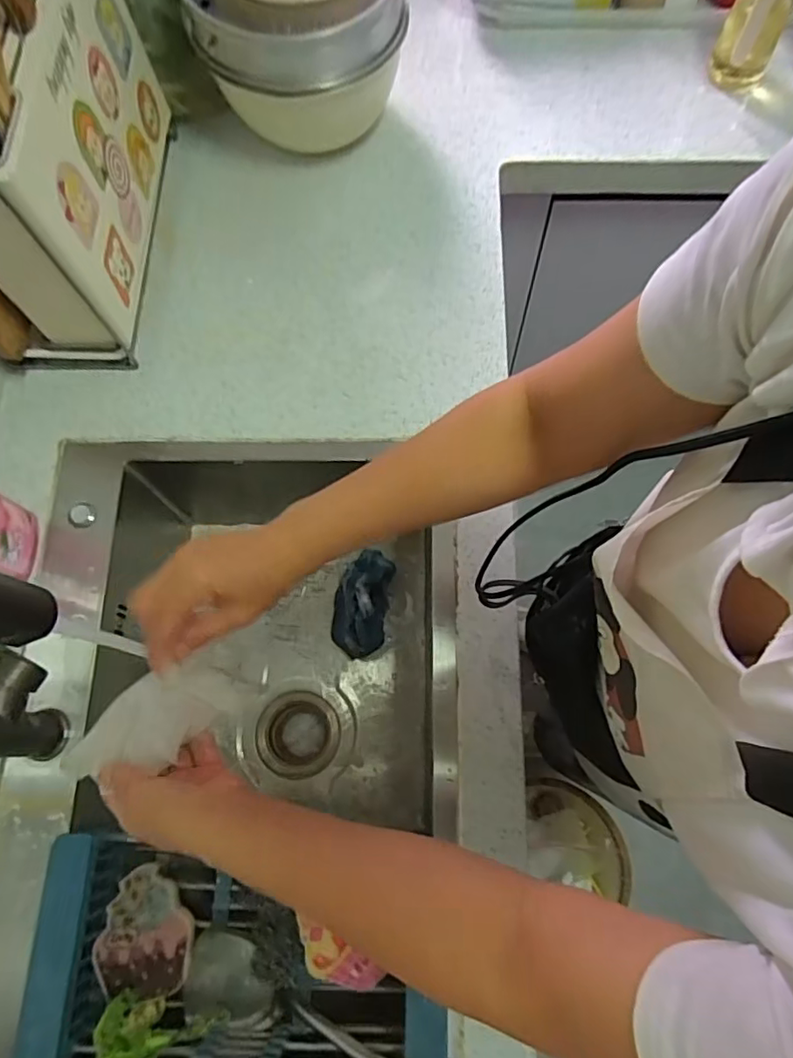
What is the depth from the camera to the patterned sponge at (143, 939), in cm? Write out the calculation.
Edge pixels: (145, 863), (144, 998)
Actual size across the view ≈ 13.6 cm
Size in pixels = √((145 - 144)² + (998 - 863)²) = 135 px
Focal length ≈ 570 px
Distance from the camera = focal length × actual size / size in pixels = 570 × 13.6 / 135 = 57.4 cm
